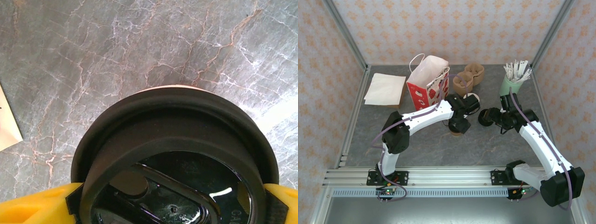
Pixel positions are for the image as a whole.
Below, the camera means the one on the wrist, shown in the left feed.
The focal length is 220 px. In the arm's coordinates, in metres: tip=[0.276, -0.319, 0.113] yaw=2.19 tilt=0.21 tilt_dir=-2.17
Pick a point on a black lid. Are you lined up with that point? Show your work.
Black lid: pixel (172, 140)
Where the gripper would land: (172, 193)
Gap right in the image ≈ 0.002 m
Gap up in the image ≈ 0.030 m
Image right, in the arm's axes = (cos(yaw), sin(yaw)) = (cos(2.19), sin(2.19)) = (-0.580, 0.814)
Image up, in the arm's axes = (-sin(yaw), cos(yaw)) = (-0.814, -0.580)
Move = gap right × image right + gap up × image up = 0.002 × (-0.580, 0.814) + 0.030 × (-0.814, -0.580) = (-0.026, -0.016) m
New position = tip + move = (0.276, -0.319) + (-0.026, -0.016) = (0.250, -0.335) m
Distance to move = √((-0.026)² + (-0.016)²) = 0.031 m
Lined up (within 0.02 m)? 0.031 ≥ 0.02, so no
